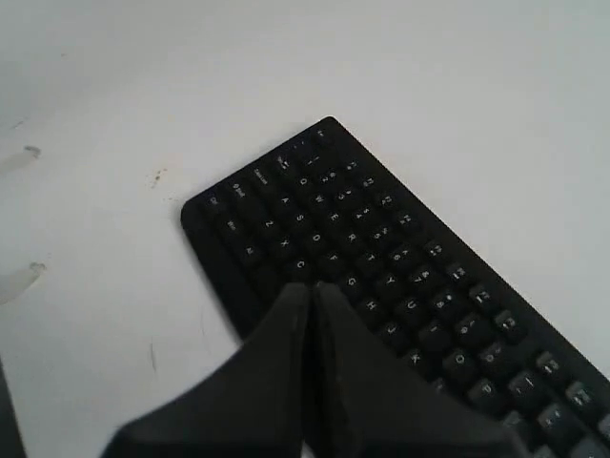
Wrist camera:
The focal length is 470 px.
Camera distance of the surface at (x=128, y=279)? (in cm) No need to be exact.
about 33 cm
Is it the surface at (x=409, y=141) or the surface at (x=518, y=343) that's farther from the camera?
the surface at (x=409, y=141)
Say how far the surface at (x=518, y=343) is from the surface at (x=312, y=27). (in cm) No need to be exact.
about 34 cm
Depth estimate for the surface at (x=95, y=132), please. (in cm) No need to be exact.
about 41 cm
